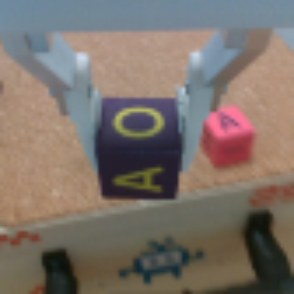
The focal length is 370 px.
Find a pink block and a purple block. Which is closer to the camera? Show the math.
Pink block: pixel (229, 138), depth ≈ 30.3 cm
Purple block: pixel (138, 148), depth ≈ 16.3 cm
Comparison: 16.3 < 30.3
Closer to the camera: purple block
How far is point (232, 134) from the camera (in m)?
0.303
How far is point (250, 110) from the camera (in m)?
0.372
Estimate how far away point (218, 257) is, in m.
0.411
